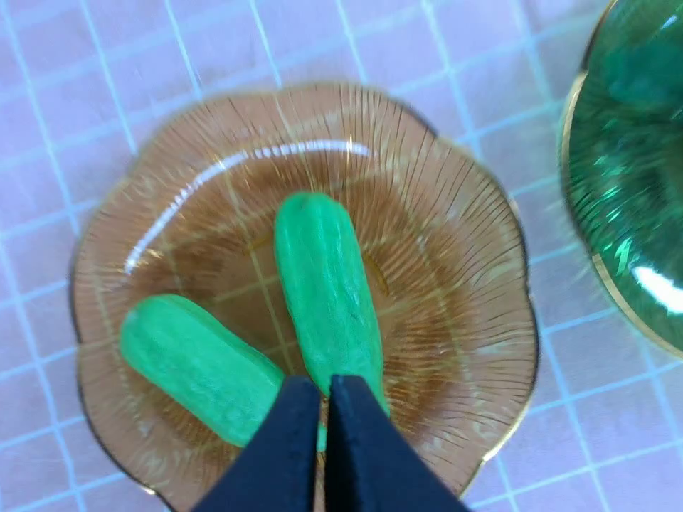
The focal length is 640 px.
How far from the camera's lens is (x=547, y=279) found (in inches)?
13.35

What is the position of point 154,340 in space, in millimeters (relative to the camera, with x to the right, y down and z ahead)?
(-88, 40, 297)

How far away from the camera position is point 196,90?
0.340 metres

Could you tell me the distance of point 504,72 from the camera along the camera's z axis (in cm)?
34.2

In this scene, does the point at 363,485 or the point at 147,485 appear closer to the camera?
the point at 363,485

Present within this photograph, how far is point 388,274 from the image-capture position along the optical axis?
0.333 m

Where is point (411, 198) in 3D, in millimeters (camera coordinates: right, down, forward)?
(34, -28, 317)

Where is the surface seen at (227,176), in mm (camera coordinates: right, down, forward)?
(-56, -39, 312)

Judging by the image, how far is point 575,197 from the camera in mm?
324

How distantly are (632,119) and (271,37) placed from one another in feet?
0.610

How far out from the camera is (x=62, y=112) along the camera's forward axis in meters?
0.341

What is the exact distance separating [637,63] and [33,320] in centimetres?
33.6

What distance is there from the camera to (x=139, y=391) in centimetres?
33.3

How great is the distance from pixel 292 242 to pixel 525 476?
17.5 cm

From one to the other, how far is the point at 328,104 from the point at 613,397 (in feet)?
0.688

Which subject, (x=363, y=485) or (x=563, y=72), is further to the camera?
(x=563, y=72)

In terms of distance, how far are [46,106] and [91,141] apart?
0.100 feet

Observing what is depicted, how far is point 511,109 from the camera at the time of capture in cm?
34.2

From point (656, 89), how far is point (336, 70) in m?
0.157

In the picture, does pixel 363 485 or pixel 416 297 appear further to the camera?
pixel 416 297

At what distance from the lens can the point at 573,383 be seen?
34.0 cm
